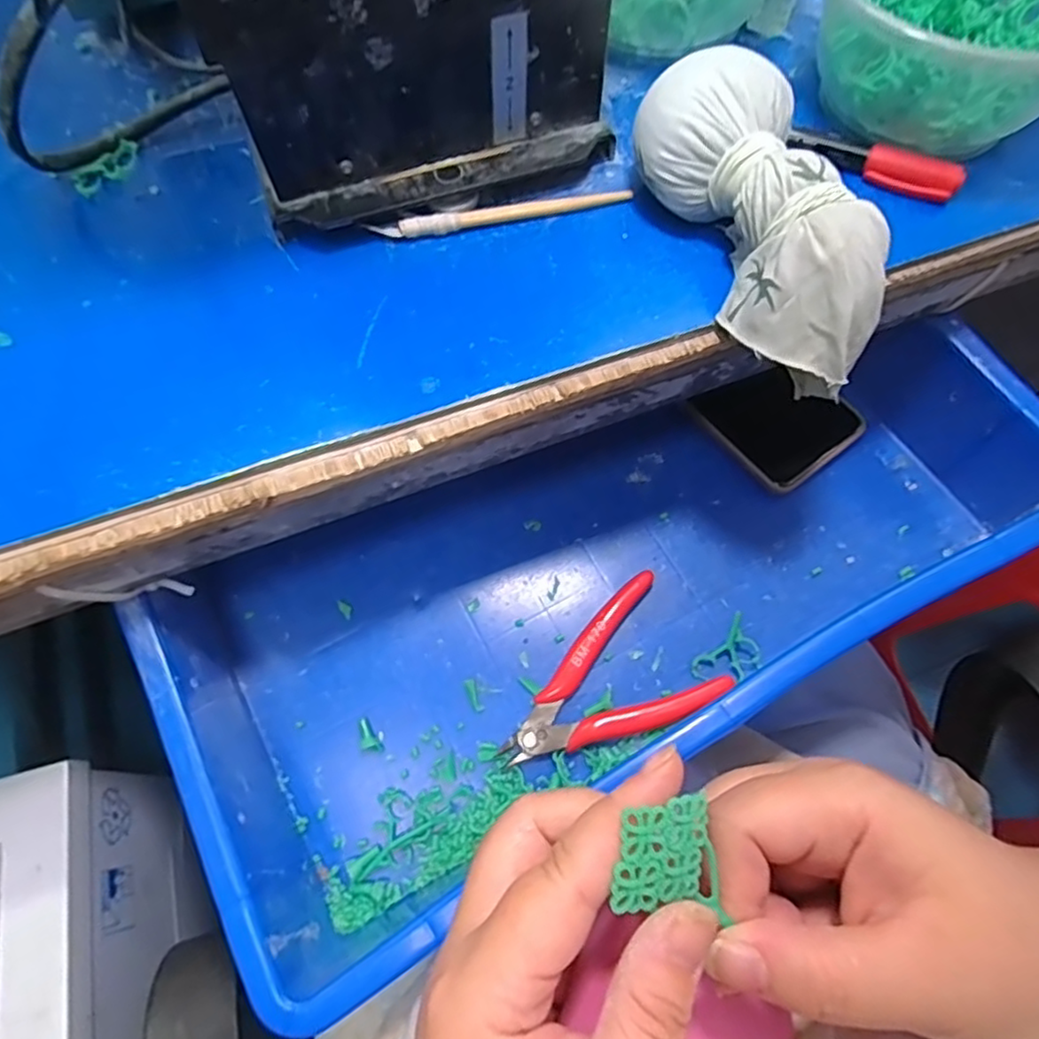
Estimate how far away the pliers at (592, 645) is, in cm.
33.9
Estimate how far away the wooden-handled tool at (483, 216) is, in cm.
28.9
